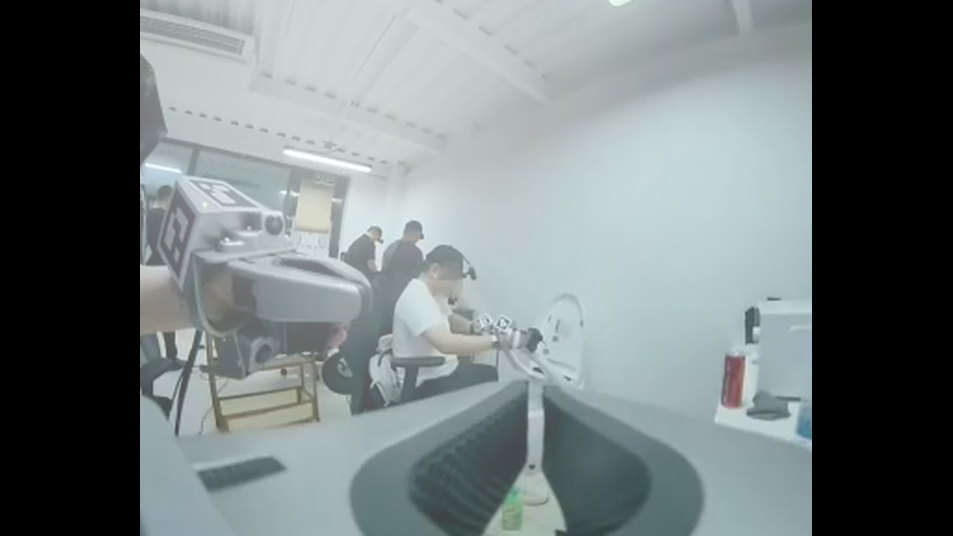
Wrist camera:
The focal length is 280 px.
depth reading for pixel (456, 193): 3.30m.
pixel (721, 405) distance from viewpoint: 0.53m.
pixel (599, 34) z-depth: 1.52m.
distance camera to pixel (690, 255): 1.29m.
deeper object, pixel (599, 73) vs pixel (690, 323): Pixel (599, 73).
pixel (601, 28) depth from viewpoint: 1.46m.
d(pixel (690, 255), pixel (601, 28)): 1.73m.
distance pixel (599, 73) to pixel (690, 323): 2.03m.
